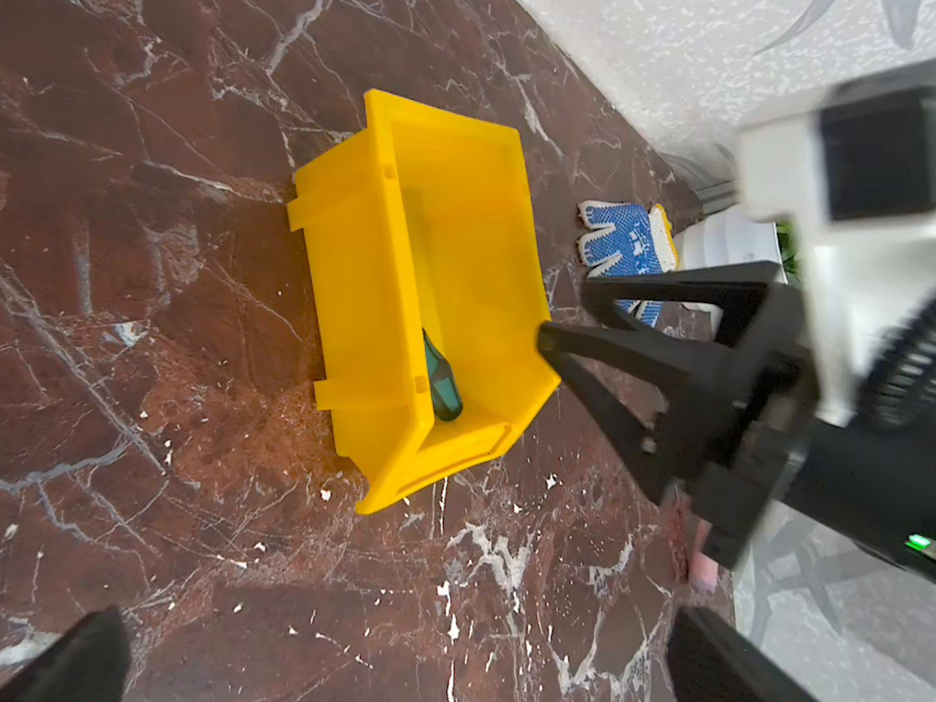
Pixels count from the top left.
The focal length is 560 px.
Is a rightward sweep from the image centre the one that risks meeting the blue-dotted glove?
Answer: Yes.
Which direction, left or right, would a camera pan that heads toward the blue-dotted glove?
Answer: Right.
